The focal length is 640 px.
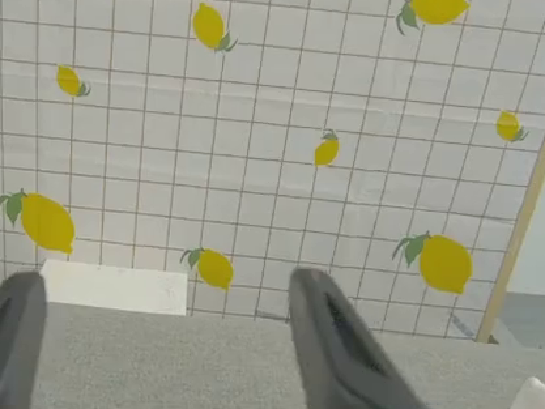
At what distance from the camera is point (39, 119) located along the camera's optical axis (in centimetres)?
85.5

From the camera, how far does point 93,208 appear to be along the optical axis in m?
0.91

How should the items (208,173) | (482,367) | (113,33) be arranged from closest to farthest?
(482,367) → (113,33) → (208,173)

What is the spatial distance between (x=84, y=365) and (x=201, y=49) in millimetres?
578

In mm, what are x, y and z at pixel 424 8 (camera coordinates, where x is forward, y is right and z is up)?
(873, 185, 247)

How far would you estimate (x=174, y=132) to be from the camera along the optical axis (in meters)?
0.89

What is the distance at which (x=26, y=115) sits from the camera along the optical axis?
0.85 meters

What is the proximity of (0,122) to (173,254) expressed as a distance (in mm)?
317

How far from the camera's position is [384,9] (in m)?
0.87

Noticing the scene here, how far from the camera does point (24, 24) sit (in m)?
0.81

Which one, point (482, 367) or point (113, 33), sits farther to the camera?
point (113, 33)

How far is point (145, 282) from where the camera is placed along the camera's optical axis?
36.38 inches

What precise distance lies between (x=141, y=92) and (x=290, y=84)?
0.20 meters

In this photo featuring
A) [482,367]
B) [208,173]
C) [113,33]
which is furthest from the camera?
[208,173]

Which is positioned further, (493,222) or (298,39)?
(493,222)

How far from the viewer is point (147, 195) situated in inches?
36.10

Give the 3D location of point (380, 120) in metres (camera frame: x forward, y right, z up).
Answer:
(0.919, 0.142, 0.113)

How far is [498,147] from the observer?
0.96 m

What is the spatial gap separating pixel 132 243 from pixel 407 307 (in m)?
0.43

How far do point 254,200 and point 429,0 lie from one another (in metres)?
0.34

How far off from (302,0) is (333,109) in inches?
5.84

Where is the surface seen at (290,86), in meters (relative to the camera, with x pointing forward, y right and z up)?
(0.887, 0.021, 0.157)
